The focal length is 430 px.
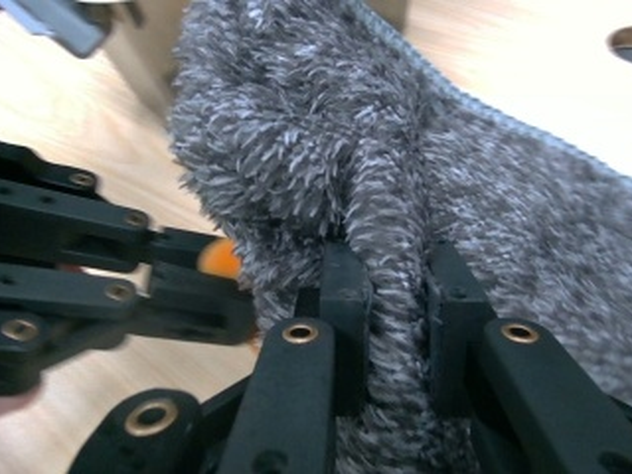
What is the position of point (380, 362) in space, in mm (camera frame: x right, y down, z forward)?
(12, 24, 81)

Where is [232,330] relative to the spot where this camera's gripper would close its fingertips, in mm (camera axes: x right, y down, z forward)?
(-41, 21, 17)

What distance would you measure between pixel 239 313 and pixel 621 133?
0.267 metres

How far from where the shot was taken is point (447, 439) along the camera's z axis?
81 mm

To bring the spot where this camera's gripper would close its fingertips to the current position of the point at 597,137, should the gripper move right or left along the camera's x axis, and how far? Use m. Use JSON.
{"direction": "right", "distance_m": 0.161}

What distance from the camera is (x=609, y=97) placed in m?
0.275

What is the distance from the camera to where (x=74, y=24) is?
0.668 ft

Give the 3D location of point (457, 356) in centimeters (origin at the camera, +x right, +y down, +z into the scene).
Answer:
(2.5, 2.1, 7.5)

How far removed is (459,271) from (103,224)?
4.08 inches

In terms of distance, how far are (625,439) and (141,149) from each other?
0.323m

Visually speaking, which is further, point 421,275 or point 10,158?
point 10,158

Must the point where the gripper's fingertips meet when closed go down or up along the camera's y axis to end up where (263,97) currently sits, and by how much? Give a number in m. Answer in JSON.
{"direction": "up", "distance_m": 0.040}

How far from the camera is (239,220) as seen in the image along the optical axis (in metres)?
0.101

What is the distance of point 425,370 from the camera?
81mm

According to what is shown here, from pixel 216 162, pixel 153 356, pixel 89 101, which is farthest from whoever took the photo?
pixel 89 101

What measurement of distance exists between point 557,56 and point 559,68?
0.046 ft

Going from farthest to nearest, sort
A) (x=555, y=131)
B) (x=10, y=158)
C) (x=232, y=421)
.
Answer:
(x=555, y=131) > (x=10, y=158) > (x=232, y=421)

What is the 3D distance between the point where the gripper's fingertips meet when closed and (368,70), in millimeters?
52

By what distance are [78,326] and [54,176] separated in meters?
0.062

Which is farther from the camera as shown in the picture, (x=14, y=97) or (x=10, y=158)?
(x=14, y=97)

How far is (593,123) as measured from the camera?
26.4 cm

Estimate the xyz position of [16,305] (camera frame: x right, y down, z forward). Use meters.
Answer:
(-0.067, 0.015, 0.101)

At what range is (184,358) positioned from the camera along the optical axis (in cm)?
22.3

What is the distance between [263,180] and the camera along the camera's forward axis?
96 millimetres

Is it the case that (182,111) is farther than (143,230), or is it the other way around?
(143,230)

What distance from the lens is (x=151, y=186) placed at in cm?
29.3

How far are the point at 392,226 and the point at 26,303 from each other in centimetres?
8.4
